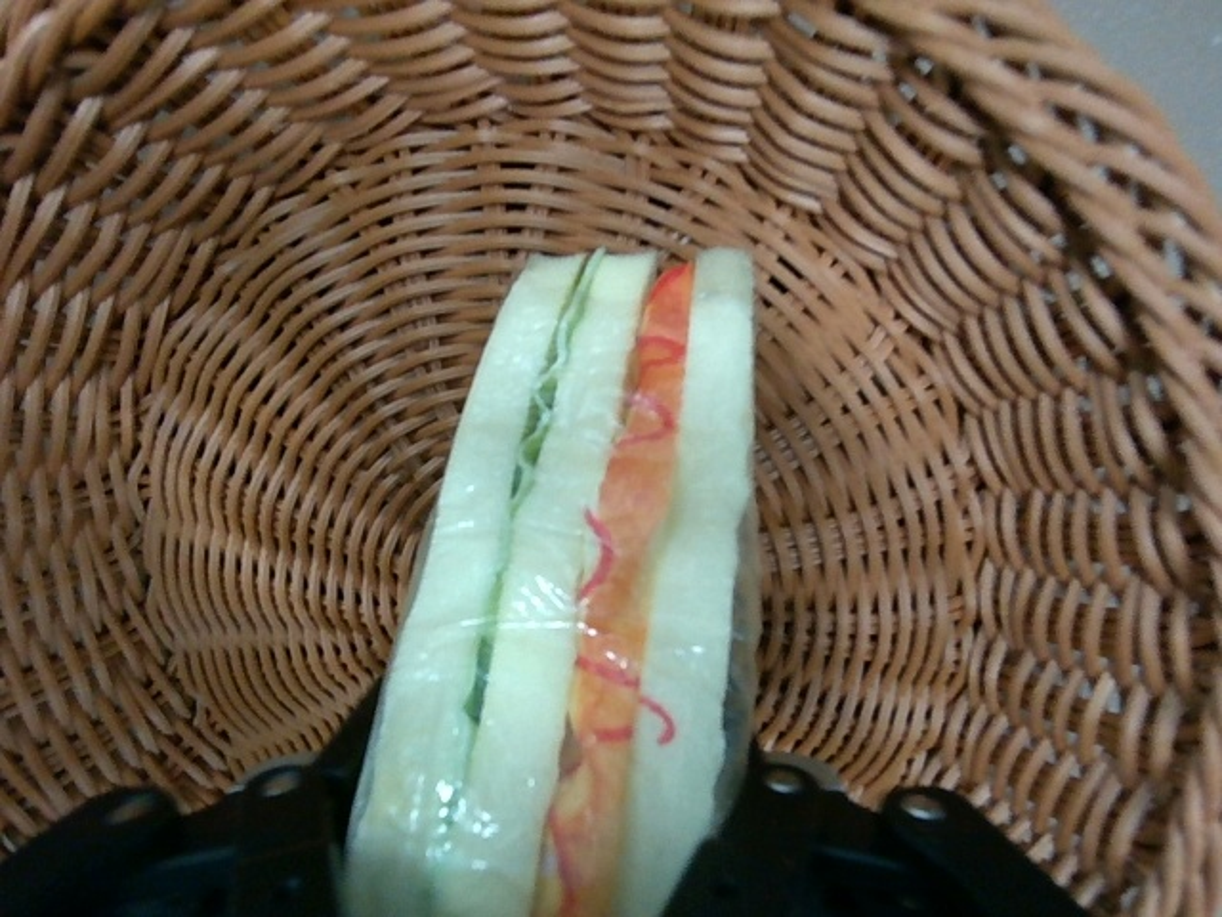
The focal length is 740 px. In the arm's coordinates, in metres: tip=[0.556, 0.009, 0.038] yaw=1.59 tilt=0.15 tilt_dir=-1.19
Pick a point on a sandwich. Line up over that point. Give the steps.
Sandwich: at (575, 633)
Going straight down, the gripper lands at: (582, 652)
Error right in the picture ≈ 0.013 m
Error up in the picture ≈ 0.041 m
Picture right, in the arm's axes = (cos(yaw), sin(yaw)) = (cos(1.59), sin(1.59)) = (-0.019, 1.000)
Picture up, in the arm's axes = (-sin(yaw), cos(yaw)) = (-1.000, -0.019)
Move = error right × picture right + error up × picture up = 0.013 × (-0.019, 1.000) + 0.041 × (-1.000, -0.019) = (-0.041, 0.012) m
Target = tip + move = (0.556, 0.009) + (-0.041, 0.012) = (0.515, 0.021) m
Distance to move = √((-0.041)² + 0.012²) = 0.043 m
Lined up already (within 0.02 m)? 0.043 ≥ 0.02, so no
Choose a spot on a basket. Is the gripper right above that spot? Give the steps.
Basket: at (231, 383)
Going straight down, the gripper lands at: (582, 652)
Error right in the picture ≈ -0.087 m
Error up in the picture ≈ 0.069 m
Picture right, in the arm's axes = (cos(yaw), sin(yaw)) = (cos(1.59), sin(1.59)) = (-0.019, 1.000)
Picture up, in the arm's axes = (-sin(yaw), cos(yaw)) = (-1.000, -0.019)
Move = error right × picture right + error up × picture up = -0.087 × (-0.019, 1.000) + 0.069 × (-1.000, -0.019) = (-0.067, -0.088) m
Target = tip + move = (0.556, 0.009) + (-0.067, -0.088) = (0.489, -0.079) m
Distance to move = √((-0.067)² + (-0.088)²) = 0.111 m
Lined up (within 0.02 m)? 0.111 ≥ 0.02, so no
